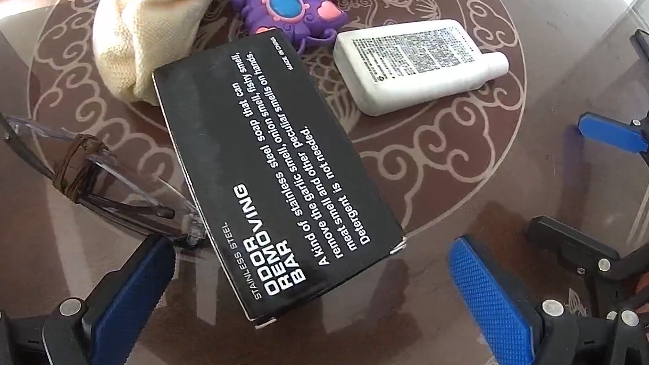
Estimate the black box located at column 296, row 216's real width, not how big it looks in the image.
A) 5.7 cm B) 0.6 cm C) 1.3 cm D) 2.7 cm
A

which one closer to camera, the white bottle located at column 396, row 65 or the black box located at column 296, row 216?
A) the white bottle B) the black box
B

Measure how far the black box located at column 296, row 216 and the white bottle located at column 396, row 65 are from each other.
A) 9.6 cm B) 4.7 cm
A

